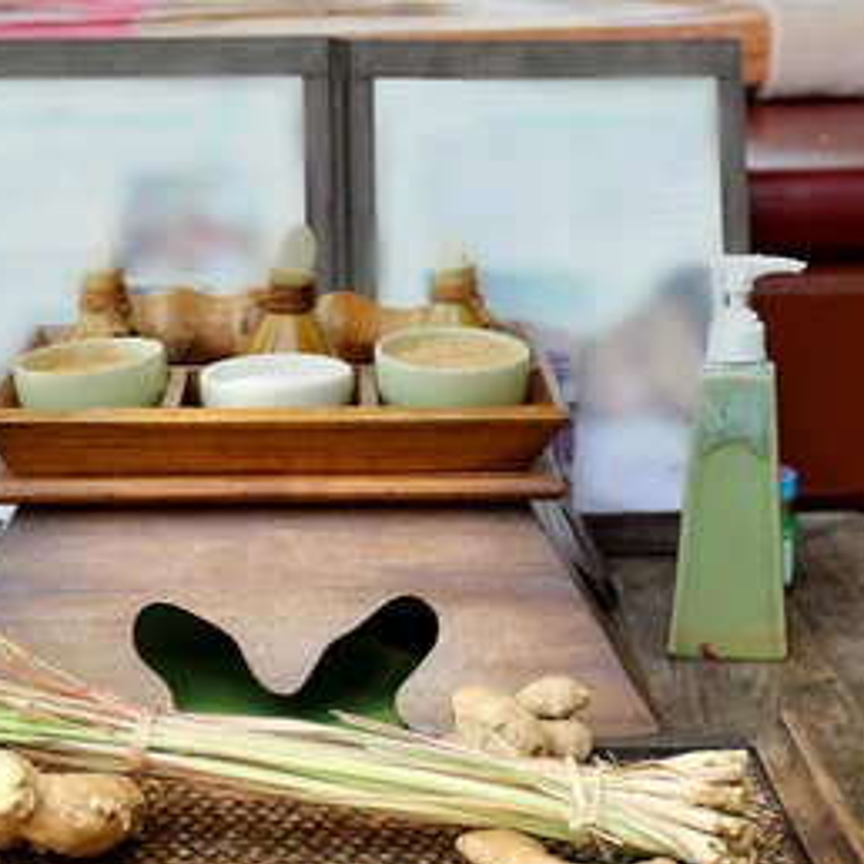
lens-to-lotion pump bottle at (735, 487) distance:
145 centimeters
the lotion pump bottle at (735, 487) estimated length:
20 centimeters
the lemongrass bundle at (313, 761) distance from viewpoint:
115 centimeters
